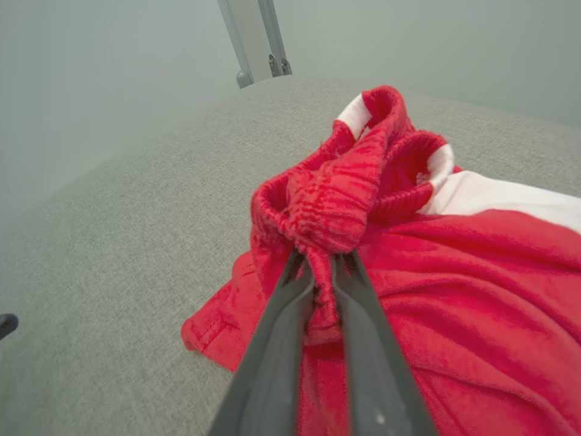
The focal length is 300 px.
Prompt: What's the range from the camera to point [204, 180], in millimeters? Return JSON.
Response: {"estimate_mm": 279}

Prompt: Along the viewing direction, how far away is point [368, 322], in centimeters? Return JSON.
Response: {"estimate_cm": 6.6}

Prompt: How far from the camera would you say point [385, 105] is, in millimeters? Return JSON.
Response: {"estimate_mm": 126}

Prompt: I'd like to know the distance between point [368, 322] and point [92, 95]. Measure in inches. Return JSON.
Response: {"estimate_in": 31.9}

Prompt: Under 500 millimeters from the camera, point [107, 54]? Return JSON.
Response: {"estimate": false}

